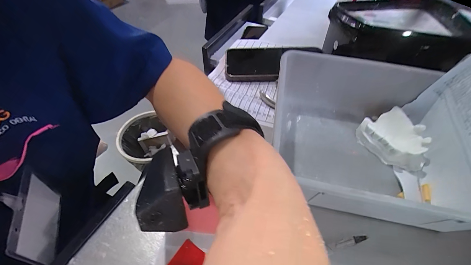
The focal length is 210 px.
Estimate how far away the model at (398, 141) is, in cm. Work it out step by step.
Edge pixels: (359, 125), (426, 174)
Physical span ≈ 8.7 cm
Apparent span = √((426 - 359)² + (174 - 125)²) = 83 px
Distance from the camera = focal length × physical span / apparent span = 210 × 8.7 / 83 = 22.0 cm
